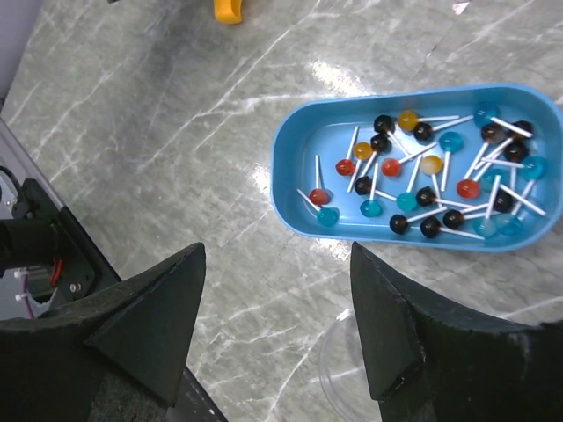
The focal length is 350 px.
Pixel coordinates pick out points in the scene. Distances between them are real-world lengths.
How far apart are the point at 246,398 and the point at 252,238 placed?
0.158 m

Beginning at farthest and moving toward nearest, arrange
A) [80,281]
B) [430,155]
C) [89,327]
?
[80,281] > [430,155] > [89,327]

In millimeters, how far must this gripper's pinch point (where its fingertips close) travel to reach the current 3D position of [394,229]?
137

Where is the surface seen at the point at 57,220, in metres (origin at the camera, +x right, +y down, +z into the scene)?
(-0.307, 0.015, 0.456)

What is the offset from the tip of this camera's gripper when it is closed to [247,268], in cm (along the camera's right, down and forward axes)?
(-3.4, 3.9, 18.6)

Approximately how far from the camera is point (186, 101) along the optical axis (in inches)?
14.51

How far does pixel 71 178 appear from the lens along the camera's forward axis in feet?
1.506

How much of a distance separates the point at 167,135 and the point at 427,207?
0.914 feet

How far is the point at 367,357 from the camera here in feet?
0.378

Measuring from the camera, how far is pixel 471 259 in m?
0.250

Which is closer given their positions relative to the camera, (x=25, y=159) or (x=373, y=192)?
(x=373, y=192)

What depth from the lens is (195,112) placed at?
0.363 metres

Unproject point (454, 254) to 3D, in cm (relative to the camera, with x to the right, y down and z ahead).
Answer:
(12.3, 3.4, 25.5)

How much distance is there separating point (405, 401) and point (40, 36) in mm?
633

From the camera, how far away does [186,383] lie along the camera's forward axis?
1.209 ft

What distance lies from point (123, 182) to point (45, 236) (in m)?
0.130

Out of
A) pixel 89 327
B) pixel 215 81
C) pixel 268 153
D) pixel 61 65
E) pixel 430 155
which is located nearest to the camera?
pixel 89 327

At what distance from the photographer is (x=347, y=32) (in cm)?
29.0

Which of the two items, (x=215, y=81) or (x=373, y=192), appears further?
(x=215, y=81)

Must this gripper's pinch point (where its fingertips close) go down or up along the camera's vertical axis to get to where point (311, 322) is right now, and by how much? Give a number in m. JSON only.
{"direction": "down", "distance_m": 0.081}

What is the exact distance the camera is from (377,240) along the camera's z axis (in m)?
0.255

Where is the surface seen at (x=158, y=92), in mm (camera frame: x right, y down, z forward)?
(-145, -131, 387)

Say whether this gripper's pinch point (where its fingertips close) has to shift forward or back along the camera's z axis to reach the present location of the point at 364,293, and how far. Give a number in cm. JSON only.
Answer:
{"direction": "back", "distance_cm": 3.0}

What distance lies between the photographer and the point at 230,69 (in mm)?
343

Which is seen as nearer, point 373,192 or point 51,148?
point 373,192

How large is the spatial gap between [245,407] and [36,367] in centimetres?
33.1

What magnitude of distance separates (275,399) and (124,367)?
0.284m
